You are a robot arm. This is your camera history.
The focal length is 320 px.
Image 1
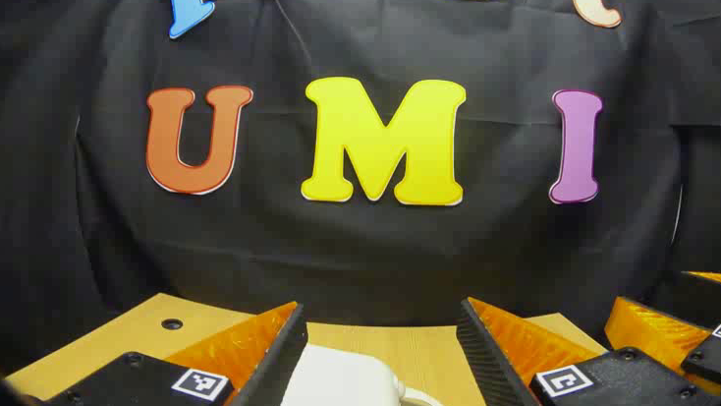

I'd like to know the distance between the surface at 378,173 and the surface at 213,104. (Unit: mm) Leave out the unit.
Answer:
435
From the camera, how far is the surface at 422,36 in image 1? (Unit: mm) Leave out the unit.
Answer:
620
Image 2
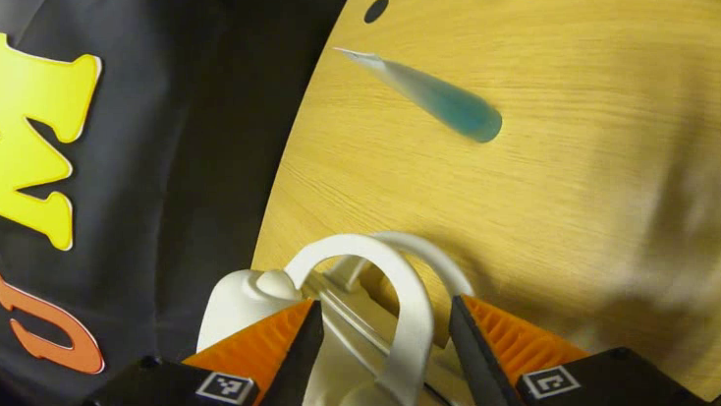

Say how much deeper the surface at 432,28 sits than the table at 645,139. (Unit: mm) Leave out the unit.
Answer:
155
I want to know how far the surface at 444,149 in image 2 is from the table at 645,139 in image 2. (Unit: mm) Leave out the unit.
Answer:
166
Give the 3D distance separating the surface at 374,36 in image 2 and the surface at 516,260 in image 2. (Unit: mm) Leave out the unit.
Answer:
356
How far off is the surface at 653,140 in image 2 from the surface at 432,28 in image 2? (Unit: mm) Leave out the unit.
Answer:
260
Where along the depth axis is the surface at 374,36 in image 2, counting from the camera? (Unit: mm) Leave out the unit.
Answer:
368
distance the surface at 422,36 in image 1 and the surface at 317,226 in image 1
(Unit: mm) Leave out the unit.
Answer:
544
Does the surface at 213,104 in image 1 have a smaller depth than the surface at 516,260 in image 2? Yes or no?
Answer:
no
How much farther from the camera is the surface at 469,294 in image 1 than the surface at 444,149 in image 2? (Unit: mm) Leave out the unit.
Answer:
427
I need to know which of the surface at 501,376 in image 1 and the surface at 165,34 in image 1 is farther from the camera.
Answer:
surface at 165,34 in image 1
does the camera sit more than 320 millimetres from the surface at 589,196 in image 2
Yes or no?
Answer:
no
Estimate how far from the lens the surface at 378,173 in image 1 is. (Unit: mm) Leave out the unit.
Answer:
649
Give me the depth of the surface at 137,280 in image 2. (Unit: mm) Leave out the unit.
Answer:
451
